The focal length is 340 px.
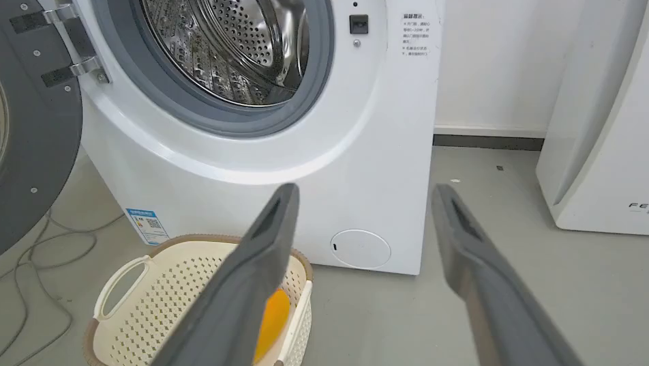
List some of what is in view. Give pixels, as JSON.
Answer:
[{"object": "cable", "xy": [60, 237]}]

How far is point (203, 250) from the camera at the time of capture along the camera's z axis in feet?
2.052

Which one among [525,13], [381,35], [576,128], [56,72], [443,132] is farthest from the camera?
[443,132]

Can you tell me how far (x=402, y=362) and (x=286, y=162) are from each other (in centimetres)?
37.8

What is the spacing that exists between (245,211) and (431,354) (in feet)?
1.326

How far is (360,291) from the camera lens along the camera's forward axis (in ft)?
2.162

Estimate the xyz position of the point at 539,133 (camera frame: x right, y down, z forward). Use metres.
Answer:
(0.612, -0.141, 0.895)

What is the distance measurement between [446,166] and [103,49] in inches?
31.87

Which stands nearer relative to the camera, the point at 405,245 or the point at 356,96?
the point at 356,96

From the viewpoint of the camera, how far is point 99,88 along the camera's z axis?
55.9cm

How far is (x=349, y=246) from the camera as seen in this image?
62.4 centimetres

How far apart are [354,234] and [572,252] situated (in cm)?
47.2

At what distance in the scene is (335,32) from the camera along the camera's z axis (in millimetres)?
406

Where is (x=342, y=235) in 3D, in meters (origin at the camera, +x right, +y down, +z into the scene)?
(0.033, 0.093, 0.608)

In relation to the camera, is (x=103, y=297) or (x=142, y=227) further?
(x=142, y=227)

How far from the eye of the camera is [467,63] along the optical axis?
32.70 inches

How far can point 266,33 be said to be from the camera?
80.5 centimetres

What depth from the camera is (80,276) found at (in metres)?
0.795
